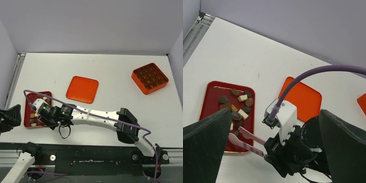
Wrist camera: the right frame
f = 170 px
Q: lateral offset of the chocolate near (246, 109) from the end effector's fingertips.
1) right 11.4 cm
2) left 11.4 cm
2) left 11.4 cm
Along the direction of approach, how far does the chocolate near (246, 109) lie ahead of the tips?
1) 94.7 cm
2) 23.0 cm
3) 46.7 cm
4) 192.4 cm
2) 23.0 cm
